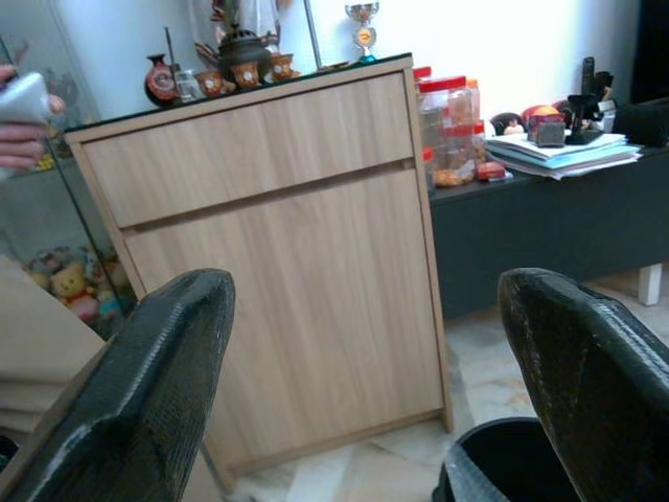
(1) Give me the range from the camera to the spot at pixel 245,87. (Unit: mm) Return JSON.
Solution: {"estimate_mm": 756}
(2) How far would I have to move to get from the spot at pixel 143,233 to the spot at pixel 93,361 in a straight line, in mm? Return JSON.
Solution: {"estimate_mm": 765}
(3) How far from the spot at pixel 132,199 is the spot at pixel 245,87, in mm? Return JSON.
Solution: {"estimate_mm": 278}
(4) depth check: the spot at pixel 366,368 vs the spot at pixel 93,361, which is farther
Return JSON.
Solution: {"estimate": "spot at pixel 366,368"}
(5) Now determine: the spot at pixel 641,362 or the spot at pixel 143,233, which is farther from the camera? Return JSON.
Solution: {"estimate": "spot at pixel 143,233"}
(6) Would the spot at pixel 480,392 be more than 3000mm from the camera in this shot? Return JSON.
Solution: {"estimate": false}
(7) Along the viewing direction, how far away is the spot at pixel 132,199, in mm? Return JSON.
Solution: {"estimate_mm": 736}
